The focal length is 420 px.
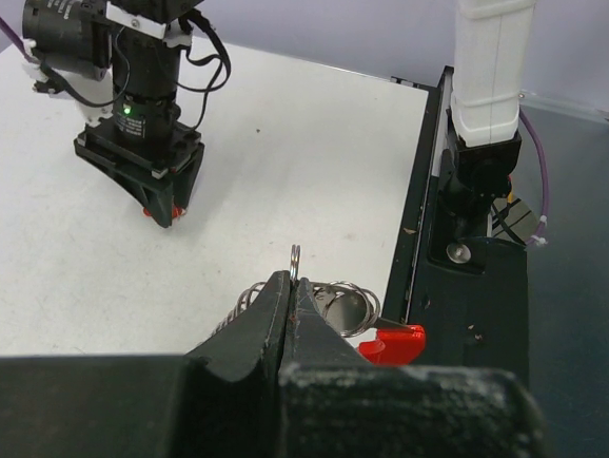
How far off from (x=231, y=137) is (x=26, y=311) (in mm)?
339

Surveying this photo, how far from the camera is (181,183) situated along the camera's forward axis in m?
0.460

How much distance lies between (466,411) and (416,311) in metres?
0.459

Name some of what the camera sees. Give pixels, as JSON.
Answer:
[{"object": "keyring", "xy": [345, 303]}]

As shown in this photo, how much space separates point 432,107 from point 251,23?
365 mm

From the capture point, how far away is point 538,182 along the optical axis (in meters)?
0.598

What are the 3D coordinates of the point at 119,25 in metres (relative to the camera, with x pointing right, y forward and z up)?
(-0.146, 0.327, 0.160)

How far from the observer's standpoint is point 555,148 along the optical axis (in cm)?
63.8

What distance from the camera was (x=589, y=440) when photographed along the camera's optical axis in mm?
399

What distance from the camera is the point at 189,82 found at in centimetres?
67.8

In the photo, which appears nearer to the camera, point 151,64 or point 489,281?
point 151,64

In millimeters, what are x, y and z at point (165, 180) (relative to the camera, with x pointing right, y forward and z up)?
(-145, 434, 50)

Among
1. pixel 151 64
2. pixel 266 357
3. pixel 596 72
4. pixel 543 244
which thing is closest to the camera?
pixel 266 357

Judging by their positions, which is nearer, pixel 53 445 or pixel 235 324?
pixel 53 445

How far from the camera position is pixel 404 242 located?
1.723ft

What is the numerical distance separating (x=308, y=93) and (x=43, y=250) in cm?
44.5

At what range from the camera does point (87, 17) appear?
326mm

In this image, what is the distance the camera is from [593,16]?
598 millimetres
